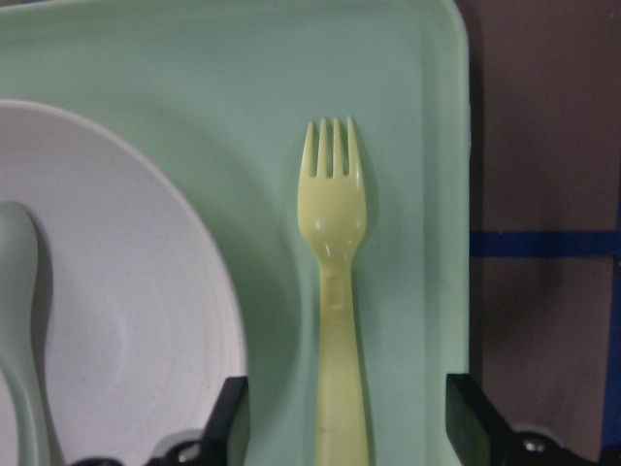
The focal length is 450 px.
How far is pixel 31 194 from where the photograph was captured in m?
0.193

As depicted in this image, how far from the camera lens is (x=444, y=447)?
0.580 ft

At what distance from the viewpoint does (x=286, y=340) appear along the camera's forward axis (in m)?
0.185

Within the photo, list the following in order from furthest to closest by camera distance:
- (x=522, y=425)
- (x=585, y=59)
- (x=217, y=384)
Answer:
(x=217, y=384), (x=585, y=59), (x=522, y=425)

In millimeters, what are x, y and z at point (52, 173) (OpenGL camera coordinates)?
(-109, 26, -188)

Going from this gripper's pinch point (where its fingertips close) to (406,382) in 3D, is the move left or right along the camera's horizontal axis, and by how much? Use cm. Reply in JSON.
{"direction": "right", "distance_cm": 2.5}

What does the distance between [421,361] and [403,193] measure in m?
0.066

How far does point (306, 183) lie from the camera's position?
177mm

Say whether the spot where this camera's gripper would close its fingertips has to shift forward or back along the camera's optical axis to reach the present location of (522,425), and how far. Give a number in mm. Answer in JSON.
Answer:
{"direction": "back", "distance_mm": 42}

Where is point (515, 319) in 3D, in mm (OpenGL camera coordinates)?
(77, -32, -171)

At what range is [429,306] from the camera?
0.175 meters

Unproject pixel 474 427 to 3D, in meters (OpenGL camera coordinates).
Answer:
(0.046, -0.054, -0.126)

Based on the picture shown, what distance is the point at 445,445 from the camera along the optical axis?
0.579ft

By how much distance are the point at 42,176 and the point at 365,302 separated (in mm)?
145

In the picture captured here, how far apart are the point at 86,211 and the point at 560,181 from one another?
0.613ft

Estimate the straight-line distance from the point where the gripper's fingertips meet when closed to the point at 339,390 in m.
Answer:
0.020

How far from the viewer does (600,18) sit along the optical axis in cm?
15.7

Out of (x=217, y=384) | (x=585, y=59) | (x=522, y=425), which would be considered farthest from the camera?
(x=217, y=384)

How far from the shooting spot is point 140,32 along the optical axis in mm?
186

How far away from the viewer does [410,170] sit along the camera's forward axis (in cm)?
17.2

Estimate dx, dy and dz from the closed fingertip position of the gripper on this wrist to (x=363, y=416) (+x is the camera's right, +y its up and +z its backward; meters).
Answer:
(0.009, -0.016, -0.021)

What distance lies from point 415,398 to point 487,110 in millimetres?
114

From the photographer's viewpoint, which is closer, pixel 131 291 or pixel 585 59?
pixel 585 59

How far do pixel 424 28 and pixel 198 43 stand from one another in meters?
0.089

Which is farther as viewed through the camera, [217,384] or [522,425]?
[217,384]

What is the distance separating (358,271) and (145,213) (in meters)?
0.090

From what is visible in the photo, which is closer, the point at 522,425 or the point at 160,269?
the point at 522,425
